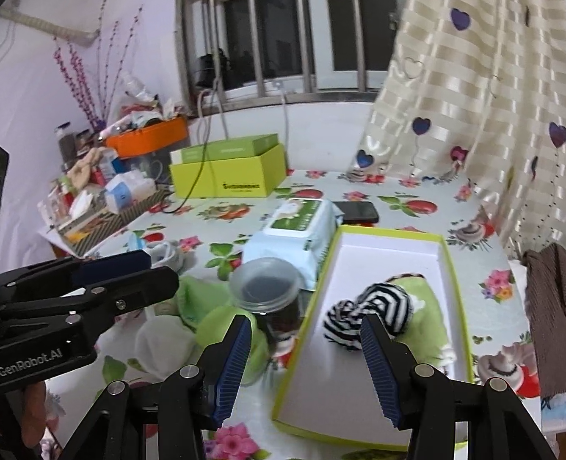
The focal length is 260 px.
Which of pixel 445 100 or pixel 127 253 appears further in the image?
pixel 445 100

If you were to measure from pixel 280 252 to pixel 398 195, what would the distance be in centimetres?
36.5

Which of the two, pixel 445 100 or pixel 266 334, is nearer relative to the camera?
pixel 266 334

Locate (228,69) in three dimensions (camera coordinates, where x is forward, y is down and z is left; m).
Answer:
(0.689, -0.501, 0.177)

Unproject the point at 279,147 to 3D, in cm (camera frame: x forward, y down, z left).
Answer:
(64.0, -21.0, 1.2)

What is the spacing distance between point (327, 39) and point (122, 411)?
79.3cm

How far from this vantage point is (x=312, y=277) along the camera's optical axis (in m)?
0.280

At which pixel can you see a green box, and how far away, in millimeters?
(228, 172), 581 millimeters

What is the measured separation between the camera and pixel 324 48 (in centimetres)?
58.7

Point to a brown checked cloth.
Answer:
(559, 295)

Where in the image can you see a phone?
(357,210)

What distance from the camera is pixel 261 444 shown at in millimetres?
156

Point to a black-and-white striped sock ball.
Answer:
(368, 307)

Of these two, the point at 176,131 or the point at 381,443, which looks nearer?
the point at 381,443

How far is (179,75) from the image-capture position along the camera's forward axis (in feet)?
2.357

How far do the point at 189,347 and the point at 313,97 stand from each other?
619 millimetres

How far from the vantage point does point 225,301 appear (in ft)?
0.996

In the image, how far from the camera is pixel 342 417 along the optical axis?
0.167 metres

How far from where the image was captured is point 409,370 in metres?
0.069

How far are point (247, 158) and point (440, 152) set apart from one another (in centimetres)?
43.6

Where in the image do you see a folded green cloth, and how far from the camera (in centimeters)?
[429,318], 19.8 centimeters

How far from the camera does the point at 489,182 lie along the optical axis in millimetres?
485
